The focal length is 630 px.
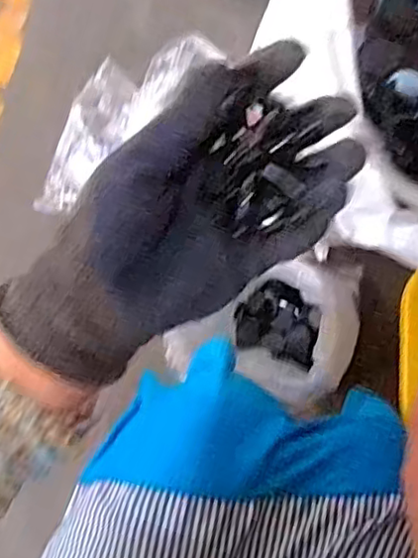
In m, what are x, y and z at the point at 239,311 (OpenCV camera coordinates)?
(0.047, 0.047, 0.957)

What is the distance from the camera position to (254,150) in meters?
0.29

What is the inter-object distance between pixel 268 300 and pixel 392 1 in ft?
1.76

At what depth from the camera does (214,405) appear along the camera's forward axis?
54.4cm

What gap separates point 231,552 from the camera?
0.52 meters

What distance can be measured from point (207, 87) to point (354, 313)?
0.65m

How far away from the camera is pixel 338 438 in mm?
527

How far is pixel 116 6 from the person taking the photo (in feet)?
3.74

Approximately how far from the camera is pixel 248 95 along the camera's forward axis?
280 millimetres

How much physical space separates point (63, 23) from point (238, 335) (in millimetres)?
652

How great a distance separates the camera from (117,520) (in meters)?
0.53

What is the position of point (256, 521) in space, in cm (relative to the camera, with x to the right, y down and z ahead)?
(3.9, 19.1, 52.2)

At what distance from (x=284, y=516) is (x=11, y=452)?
0.911ft

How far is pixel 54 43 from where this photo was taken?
1124mm

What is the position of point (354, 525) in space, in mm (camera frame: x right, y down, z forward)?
(112, 187, 499)

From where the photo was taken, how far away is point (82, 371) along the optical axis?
300 millimetres
